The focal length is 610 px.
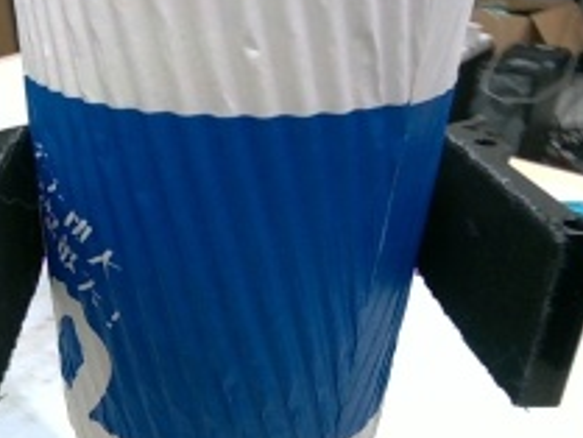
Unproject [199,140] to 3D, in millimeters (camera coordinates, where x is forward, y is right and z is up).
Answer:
(64, -10, 8)

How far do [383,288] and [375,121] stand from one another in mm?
25

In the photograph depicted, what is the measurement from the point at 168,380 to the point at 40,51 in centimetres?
4.4

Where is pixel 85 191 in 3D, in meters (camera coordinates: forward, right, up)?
(0.069, -0.025, 0.003)

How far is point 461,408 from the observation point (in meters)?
0.256

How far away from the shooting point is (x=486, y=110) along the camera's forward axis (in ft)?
5.696

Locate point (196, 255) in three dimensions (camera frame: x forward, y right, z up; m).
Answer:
(0.069, -0.011, -0.004)

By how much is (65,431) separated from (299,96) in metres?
0.209

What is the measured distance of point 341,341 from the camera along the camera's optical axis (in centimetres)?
8.1

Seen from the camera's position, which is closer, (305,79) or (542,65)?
(305,79)

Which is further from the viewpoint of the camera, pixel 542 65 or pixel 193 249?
pixel 542 65

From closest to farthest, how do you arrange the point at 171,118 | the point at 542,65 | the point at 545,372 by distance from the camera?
the point at 171,118 → the point at 545,372 → the point at 542,65

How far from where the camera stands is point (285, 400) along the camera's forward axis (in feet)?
0.264

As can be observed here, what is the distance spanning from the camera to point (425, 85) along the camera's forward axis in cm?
7.3

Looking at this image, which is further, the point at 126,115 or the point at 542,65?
the point at 542,65

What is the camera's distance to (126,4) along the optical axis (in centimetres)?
5.9

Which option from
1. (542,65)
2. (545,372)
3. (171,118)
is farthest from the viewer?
(542,65)

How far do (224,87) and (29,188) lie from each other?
44 millimetres

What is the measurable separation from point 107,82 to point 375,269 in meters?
0.041

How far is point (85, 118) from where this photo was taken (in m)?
0.066

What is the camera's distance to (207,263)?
70mm

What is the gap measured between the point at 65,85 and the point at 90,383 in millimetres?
44

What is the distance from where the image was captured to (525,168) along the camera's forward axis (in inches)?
17.95
